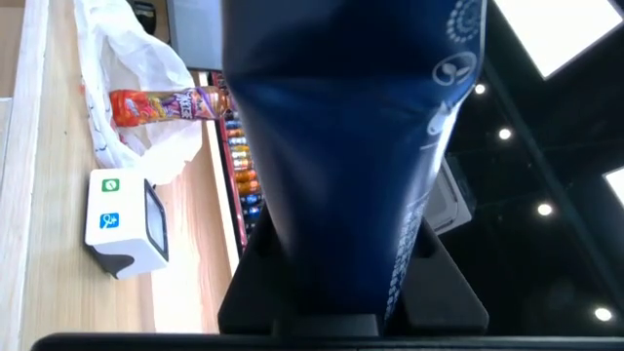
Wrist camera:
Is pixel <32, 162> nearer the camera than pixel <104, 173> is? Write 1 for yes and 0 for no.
1

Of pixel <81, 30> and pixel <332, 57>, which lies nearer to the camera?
pixel <332, 57>

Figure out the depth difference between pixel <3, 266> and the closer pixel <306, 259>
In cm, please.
15cm

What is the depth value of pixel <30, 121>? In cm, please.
27cm

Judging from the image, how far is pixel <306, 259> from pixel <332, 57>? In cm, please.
4cm

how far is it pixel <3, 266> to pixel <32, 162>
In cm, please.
9cm

